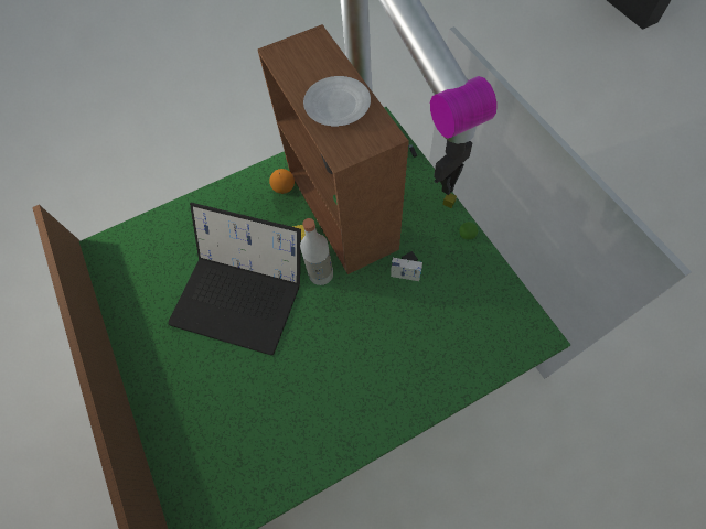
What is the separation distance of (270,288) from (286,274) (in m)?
0.064

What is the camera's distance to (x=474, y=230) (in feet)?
4.816

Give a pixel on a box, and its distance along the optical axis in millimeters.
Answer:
[406, 269], 1400 millimeters

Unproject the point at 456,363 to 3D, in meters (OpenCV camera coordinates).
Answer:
(0.288, 0.276, 1.340)

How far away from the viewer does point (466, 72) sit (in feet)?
5.428

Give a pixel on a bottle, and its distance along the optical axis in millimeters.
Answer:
[316, 255], 1294 millimeters

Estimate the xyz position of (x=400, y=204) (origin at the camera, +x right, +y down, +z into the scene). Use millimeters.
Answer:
(127, -159, 1271)

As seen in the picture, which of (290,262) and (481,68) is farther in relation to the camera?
(481,68)

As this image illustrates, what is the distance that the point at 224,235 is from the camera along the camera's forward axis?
1415 millimetres

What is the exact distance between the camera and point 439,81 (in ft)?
3.303

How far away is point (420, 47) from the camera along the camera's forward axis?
3.337 ft

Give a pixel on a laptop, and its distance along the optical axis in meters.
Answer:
(239, 279), 1.471 meters

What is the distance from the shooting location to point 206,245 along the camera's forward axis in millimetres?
1461

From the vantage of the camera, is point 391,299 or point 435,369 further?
point 391,299

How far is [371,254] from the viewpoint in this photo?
143.5 centimetres

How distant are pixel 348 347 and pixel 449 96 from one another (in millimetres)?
734

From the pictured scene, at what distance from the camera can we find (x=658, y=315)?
2.308 meters

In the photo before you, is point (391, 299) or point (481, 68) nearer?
point (391, 299)

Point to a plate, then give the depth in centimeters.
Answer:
[337, 100], 110.8 centimeters

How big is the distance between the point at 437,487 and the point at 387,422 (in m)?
0.943

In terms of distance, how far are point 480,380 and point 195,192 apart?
3.616 feet
